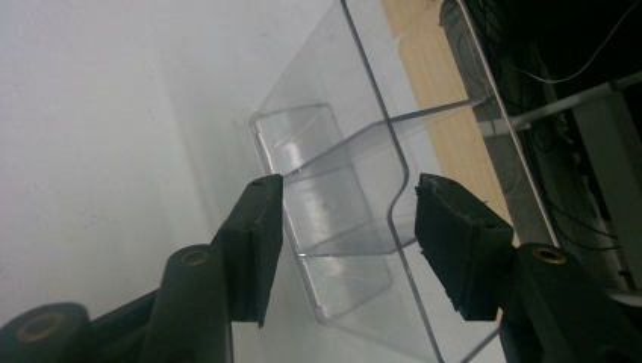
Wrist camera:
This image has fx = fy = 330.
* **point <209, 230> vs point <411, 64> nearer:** point <209, 230>
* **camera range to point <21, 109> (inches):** 5.5
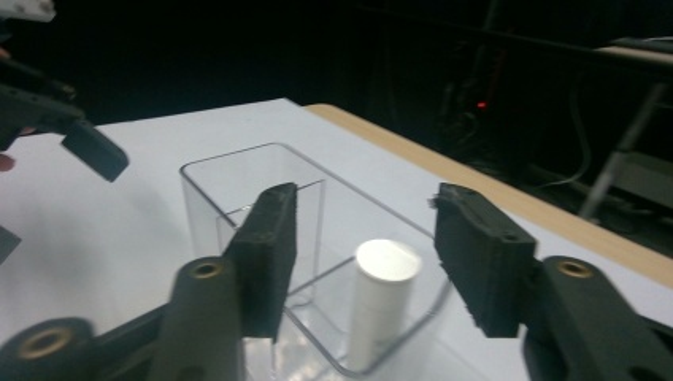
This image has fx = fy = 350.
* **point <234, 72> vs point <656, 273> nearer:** point <656, 273>
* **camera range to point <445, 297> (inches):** 5.0
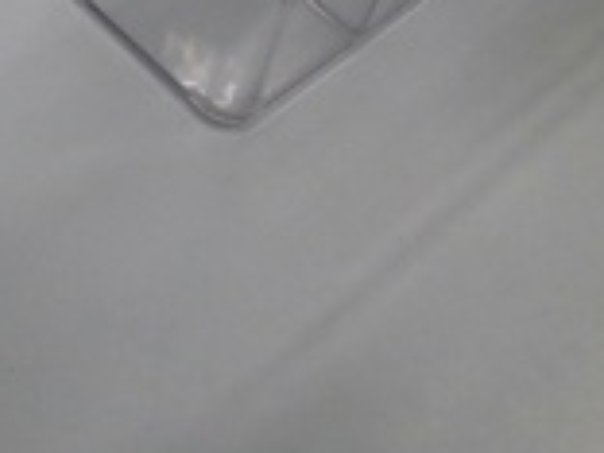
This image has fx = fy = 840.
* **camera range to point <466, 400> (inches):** 6.5
